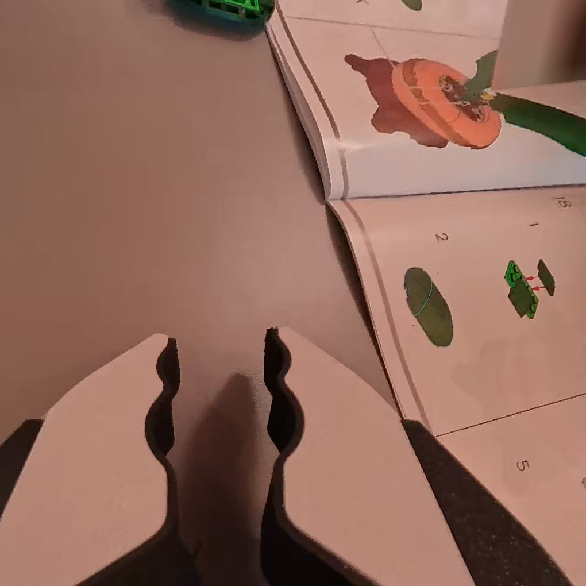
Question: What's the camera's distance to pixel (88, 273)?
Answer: 14.5 cm

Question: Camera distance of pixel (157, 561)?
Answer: 6.1 cm

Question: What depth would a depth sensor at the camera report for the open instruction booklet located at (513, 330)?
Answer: 20.4 cm

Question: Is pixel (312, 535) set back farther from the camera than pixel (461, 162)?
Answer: no

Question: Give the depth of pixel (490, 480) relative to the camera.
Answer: 16.8 cm

